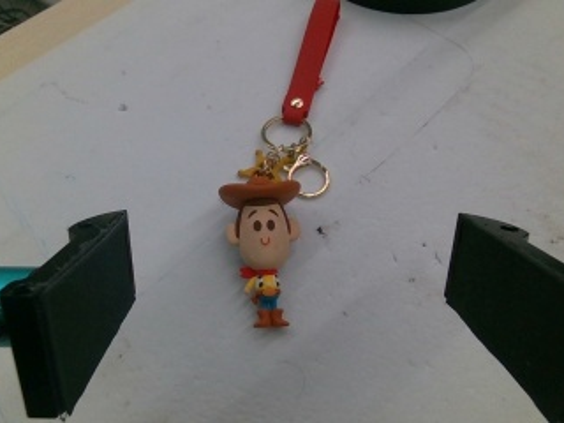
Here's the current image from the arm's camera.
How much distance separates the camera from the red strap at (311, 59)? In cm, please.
25.0 centimetres.

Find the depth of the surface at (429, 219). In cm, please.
20.6 centimetres.

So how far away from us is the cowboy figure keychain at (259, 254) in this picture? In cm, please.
17.7 centimetres.

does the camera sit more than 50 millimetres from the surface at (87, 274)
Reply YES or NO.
YES.

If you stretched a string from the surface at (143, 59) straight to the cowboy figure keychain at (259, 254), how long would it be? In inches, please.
7.2 inches.

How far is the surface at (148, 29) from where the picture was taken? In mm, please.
283 millimetres.

